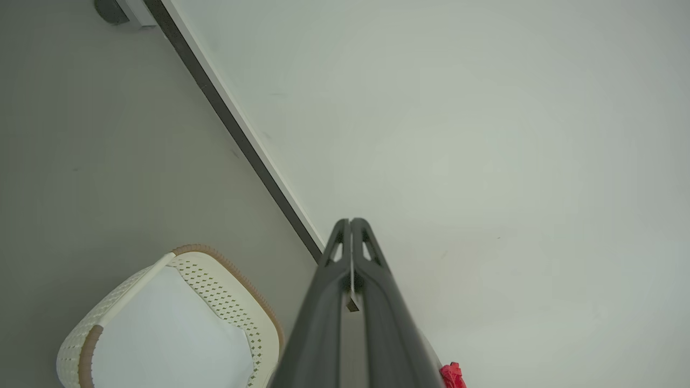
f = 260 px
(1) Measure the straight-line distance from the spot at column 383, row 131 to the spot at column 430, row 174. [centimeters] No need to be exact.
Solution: 17
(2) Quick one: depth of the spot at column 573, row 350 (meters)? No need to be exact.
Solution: 0.95
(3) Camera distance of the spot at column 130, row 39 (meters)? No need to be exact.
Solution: 0.54
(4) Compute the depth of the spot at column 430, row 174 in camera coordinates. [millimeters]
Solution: 704
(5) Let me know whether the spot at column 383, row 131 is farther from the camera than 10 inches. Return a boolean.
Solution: True
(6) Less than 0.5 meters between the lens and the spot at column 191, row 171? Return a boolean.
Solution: False
